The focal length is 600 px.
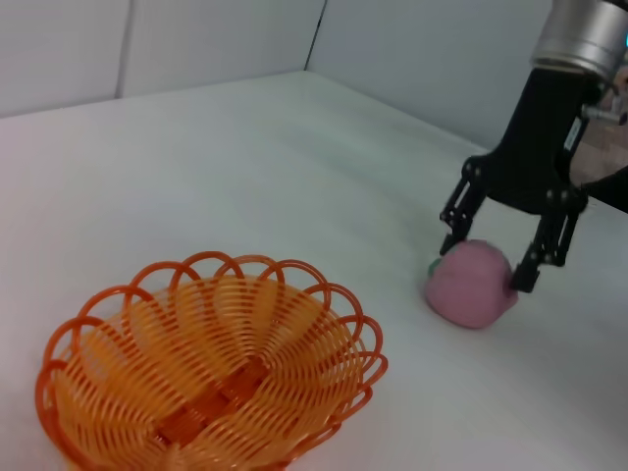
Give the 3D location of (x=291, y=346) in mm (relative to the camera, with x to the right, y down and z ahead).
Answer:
(-8, 54, 297)

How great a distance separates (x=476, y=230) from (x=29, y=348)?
1.319ft

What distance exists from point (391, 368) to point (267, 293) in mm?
94

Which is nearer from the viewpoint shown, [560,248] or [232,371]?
[232,371]

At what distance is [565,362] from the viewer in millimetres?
411

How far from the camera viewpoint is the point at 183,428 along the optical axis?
25.4 centimetres

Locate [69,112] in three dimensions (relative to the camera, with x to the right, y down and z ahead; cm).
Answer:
(-20.1, -10.6, 50.9)

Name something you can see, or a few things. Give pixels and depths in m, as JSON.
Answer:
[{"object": "peach", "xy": [471, 286], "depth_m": 0.399}]

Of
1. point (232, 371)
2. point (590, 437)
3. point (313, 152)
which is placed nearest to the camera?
point (232, 371)

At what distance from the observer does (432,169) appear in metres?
0.665

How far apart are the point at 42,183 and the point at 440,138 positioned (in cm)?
51.8

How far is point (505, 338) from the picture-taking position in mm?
415

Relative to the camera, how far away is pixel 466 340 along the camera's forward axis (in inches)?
15.63

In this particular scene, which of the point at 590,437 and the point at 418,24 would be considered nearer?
the point at 590,437

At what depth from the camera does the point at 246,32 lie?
0.690m

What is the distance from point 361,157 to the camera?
0.630 metres

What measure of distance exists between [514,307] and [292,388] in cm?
23.9

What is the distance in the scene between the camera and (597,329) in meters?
0.466
